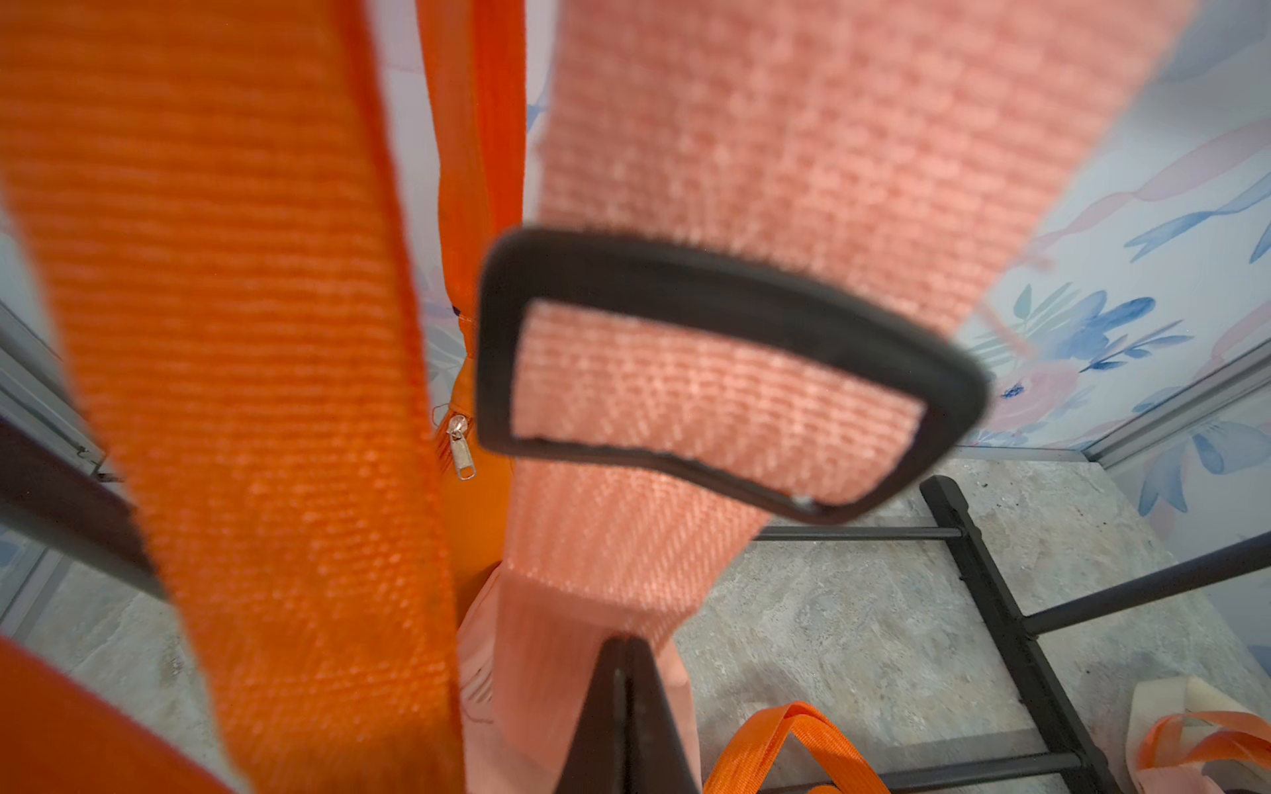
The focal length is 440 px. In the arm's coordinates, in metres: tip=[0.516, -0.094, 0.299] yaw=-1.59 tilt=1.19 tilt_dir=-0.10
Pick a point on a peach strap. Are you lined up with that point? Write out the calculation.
Peach strap: pixel (756, 137)
Going straight down, the gripper lands at: (544, 762)
Offset right in the picture ≈ -0.004 m
Offset up in the picture ≈ 0.025 m
Picture right, in the arm's axes = (cos(yaw), sin(yaw)) = (cos(-1.59), sin(-1.59)) = (-0.019, -1.000)
Picture up, in the arm's axes = (-sin(yaw), cos(yaw)) = (1.000, -0.019)
Move = offset right × picture right + offset up × picture up = -0.004 × (-0.019, -1.000) + 0.025 × (1.000, -0.019) = (0.025, 0.004) m
Target = tip + move = (0.516, -0.094) + (0.025, 0.004) = (0.541, -0.090) m
Length of the move = √(0.025² + 0.004²) = 0.025 m
Lined up (within 0.02 m)? 0.025 ≥ 0.02, so no
